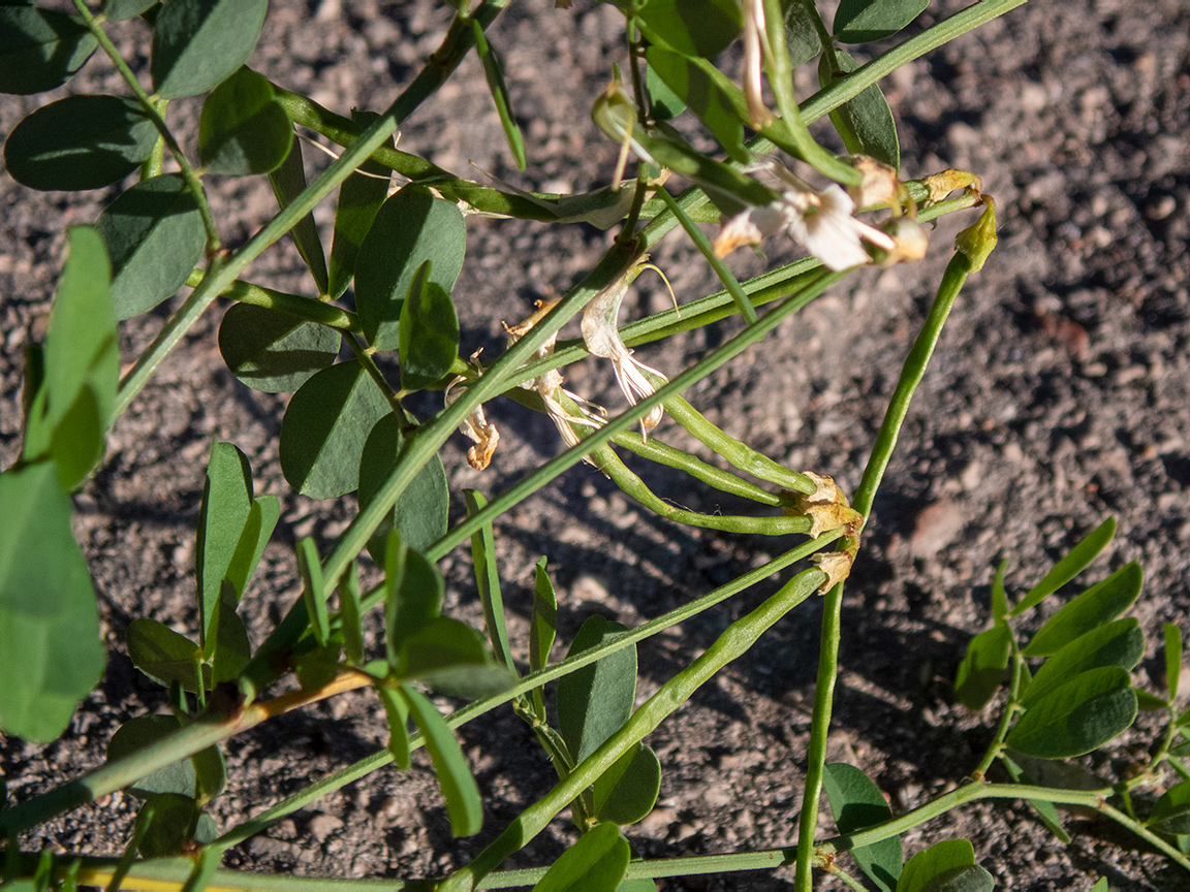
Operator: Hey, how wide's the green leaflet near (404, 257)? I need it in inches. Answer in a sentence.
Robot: The green leaflet near (404, 257) is roughly 0.3 in across.
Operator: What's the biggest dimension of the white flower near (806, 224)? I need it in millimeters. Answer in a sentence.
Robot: Along its longest axis, the white flower near (806, 224) measures 11 mm.
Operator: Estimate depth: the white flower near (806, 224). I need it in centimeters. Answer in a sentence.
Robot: Seen from the camera, the white flower near (806, 224) lies at a depth of 8.5 cm.
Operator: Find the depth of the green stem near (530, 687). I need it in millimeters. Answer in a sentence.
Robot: Looking through the camera, the green stem near (530, 687) is about 92 mm away.
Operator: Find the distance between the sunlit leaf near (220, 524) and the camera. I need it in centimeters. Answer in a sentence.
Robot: The z-distance from the camera to the sunlit leaf near (220, 524) is 10.4 cm.
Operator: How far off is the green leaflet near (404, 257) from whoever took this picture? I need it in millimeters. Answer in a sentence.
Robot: From the viewpoint of this photo, the green leaflet near (404, 257) is 104 mm away.
